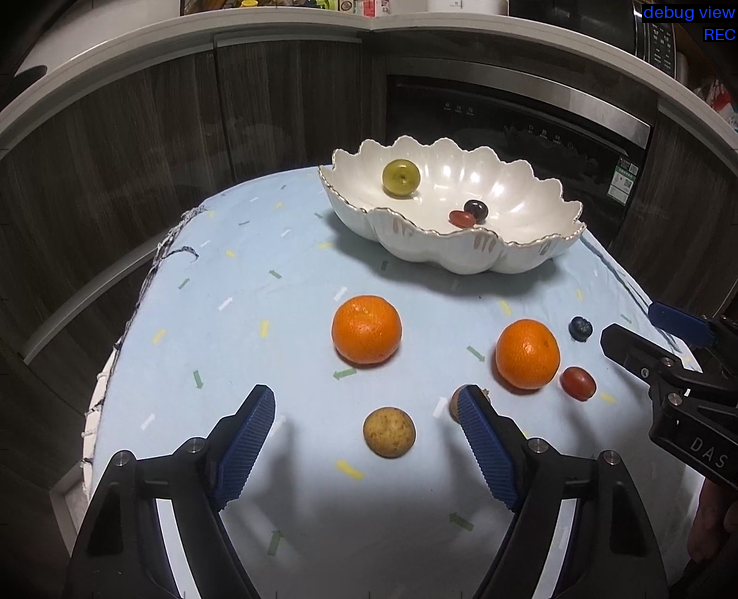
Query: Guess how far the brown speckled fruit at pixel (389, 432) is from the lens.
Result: roughly 13.0 cm
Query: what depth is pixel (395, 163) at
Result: roughly 31.5 cm
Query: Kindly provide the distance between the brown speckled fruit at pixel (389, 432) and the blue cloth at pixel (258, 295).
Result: roughly 15.6 cm
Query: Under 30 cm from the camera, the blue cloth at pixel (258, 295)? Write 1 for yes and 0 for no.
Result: 1
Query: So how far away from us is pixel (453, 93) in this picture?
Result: roughly 44.4 cm
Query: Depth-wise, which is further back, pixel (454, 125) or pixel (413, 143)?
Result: pixel (454, 125)
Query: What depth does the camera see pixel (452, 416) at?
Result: roughly 15.5 cm
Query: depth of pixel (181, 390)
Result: roughly 16.1 cm
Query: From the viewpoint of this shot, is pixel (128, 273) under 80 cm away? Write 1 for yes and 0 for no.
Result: 1
